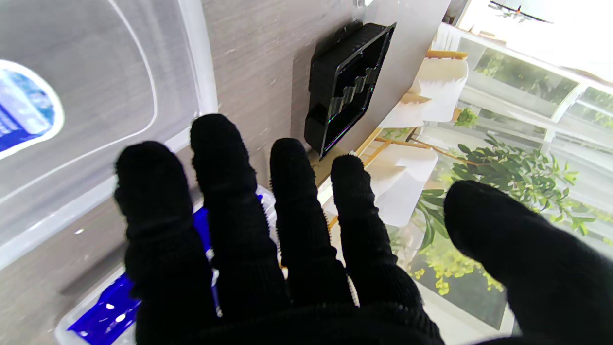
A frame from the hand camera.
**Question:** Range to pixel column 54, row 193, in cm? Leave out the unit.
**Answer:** 14

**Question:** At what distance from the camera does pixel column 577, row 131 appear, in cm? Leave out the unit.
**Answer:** 89

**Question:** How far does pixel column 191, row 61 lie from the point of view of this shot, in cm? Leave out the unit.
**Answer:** 16

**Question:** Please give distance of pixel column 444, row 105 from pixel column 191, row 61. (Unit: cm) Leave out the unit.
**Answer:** 97

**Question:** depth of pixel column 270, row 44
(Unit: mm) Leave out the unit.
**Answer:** 222

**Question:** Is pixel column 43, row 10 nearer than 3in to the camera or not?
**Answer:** no

